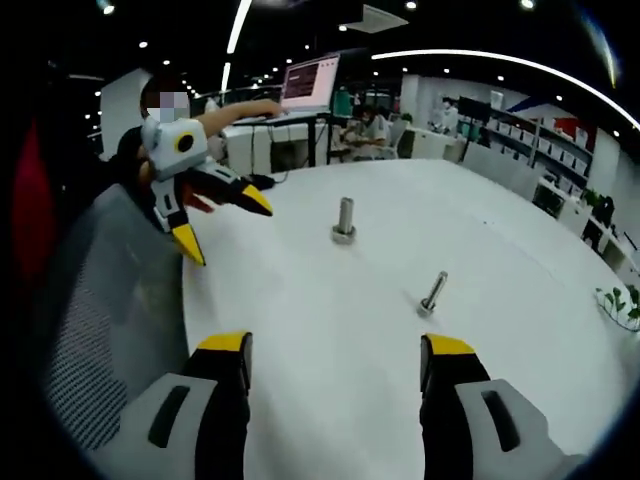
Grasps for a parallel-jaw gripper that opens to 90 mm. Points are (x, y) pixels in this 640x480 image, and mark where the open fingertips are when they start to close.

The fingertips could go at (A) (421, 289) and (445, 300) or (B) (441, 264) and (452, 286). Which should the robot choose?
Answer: A

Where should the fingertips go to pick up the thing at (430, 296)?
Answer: [[429, 281], [438, 309]]

